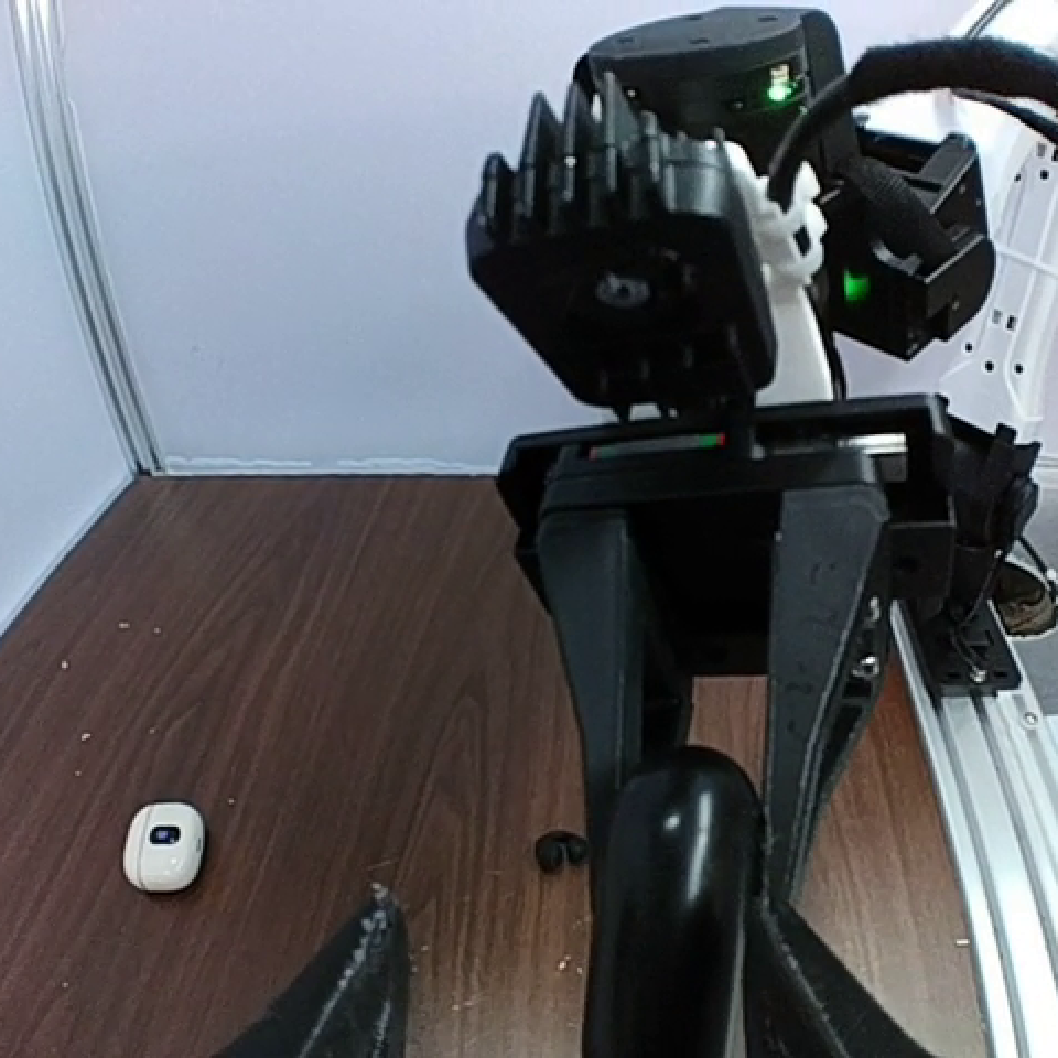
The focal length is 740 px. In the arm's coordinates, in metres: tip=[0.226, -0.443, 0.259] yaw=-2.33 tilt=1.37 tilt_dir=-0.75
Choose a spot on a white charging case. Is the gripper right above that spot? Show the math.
White charging case: at (164, 849)
Where the gripper would land: (581, 972)
Gap right in the picture ≈ -0.231 m
Gap up in the picture ≈ 0.132 m
Picture right, in the arm's axes = (cos(yaw), sin(yaw)) = (cos(-2.33), sin(-2.33)) = (-0.688, -0.725)
Picture up, in the arm's axes = (-sin(yaw), cos(yaw)) = (0.725, -0.688)
Move = gap right × picture right + gap up × picture up = -0.231 × (-0.688, -0.725) + 0.132 × (0.725, -0.688) = (0.255, 0.077) m
Target = tip + move = (0.226, -0.443) + (0.255, 0.077) = (0.481, -0.366) m
Length of the move = √(0.255² + 0.077²) = 0.266 m
Lined up (within 0.02 m)? 0.266 ≥ 0.02, so no
